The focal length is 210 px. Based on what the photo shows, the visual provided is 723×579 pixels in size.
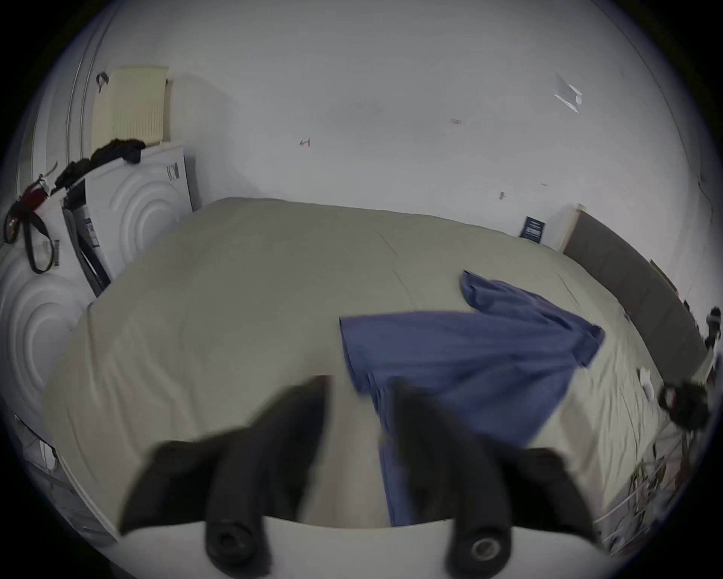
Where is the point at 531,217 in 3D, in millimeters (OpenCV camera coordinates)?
(971, -418, 924)

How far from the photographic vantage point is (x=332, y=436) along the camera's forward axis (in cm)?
21.2

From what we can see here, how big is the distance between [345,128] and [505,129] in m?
0.754

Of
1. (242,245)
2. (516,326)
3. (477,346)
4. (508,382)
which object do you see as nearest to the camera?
(508,382)

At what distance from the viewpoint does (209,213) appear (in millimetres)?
677

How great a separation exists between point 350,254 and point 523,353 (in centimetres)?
44.6

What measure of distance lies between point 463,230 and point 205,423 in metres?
0.974

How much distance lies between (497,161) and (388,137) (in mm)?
540

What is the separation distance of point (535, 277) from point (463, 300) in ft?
1.357

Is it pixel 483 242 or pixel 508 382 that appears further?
pixel 483 242

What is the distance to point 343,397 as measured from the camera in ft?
0.832

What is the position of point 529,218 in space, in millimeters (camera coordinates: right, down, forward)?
(953, -407, 929)

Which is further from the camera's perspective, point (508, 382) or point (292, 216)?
point (292, 216)

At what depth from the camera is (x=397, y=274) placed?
485 millimetres

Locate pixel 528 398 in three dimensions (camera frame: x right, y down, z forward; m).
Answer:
(0.264, 0.171, 0.242)

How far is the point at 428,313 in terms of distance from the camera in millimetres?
375

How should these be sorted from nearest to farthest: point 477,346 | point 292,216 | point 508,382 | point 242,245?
point 508,382 → point 477,346 → point 242,245 → point 292,216

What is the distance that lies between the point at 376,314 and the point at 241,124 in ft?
3.415

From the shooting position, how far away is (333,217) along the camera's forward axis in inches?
28.69

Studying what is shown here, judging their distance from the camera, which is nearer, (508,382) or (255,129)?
(508,382)

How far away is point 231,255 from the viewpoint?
0.467m

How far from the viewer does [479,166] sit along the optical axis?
79.9 cm

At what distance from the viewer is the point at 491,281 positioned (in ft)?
1.567
